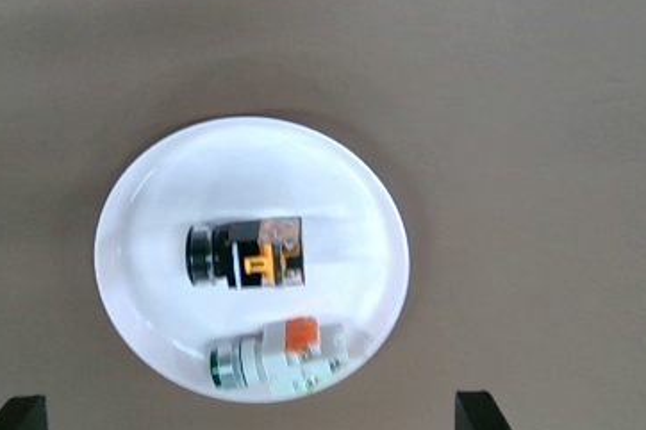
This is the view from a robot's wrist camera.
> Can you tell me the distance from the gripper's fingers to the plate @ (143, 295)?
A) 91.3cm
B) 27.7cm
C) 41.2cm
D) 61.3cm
B)
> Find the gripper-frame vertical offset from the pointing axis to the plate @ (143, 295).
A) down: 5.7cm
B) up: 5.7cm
A)
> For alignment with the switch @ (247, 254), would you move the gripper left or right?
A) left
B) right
A)
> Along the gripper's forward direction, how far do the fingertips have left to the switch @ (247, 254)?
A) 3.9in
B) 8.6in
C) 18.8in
B)
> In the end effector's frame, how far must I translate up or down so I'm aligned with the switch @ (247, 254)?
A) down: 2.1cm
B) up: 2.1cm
A)
